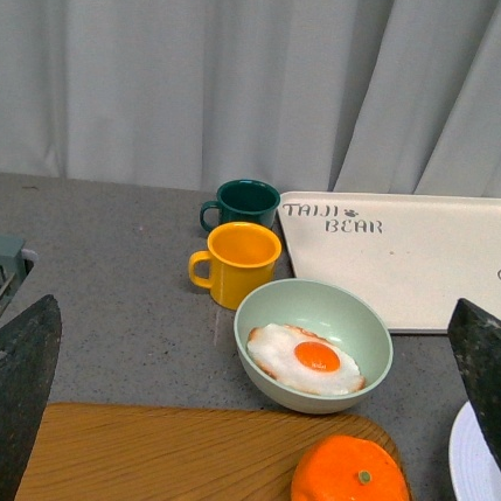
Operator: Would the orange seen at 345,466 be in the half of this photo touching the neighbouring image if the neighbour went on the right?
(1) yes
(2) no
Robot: (1) yes
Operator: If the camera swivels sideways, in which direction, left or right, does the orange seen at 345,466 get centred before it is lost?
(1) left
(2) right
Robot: (2) right
